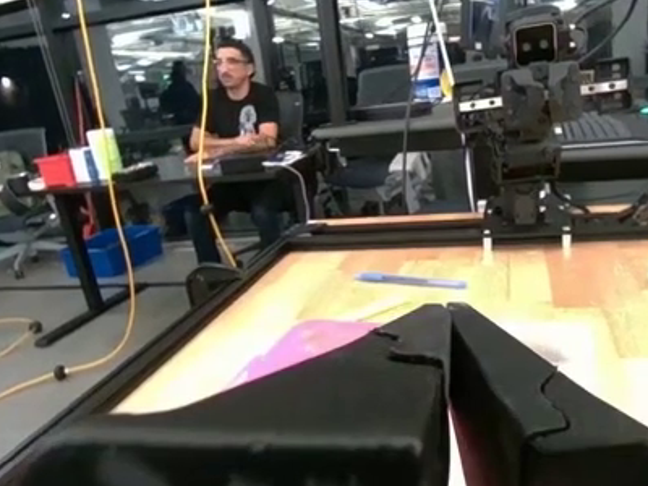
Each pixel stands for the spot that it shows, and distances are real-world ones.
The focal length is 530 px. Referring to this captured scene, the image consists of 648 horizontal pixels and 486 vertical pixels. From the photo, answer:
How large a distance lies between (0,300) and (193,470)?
4.177m

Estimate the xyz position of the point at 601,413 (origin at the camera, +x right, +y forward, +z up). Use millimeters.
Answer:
(34, 61, -21)

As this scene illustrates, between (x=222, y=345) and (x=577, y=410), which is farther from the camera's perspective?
(x=222, y=345)

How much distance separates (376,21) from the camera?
3.144 meters

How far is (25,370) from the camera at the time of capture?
258.7cm

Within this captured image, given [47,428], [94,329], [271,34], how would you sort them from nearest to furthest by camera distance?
[47,428], [94,329], [271,34]

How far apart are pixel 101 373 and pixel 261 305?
6.482 feet

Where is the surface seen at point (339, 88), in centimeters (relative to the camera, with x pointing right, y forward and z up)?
(3.8, 119.9, 35.3)

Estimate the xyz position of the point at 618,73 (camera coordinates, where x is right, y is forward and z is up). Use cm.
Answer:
(30.5, 51.0, 17.6)

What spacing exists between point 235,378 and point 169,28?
406.5cm

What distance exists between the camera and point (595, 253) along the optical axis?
25.07 inches

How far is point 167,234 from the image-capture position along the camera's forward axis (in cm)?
408.2

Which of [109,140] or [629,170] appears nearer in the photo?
[629,170]

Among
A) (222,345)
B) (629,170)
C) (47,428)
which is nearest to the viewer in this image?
(47,428)

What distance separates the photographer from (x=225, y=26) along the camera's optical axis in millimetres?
3833

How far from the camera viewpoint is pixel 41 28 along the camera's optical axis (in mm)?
3789

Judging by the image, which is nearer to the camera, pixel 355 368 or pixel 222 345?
pixel 355 368

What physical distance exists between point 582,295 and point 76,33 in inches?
166.28

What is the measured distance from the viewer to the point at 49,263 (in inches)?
167.41

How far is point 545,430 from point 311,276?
2.186 feet

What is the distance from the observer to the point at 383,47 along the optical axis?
315.8 cm

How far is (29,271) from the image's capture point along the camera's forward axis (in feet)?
13.647

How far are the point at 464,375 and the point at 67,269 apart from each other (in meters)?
4.297
